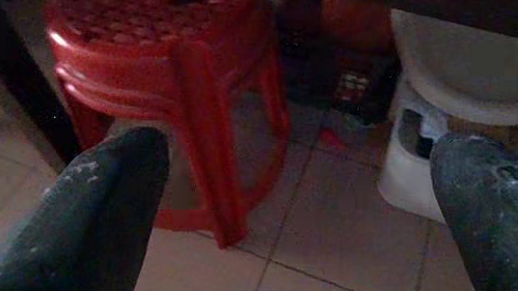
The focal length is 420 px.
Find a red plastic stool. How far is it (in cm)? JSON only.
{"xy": [160, 38], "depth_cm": 49.2}
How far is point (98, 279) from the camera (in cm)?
6.5
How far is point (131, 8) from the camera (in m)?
0.524
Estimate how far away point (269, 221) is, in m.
0.855
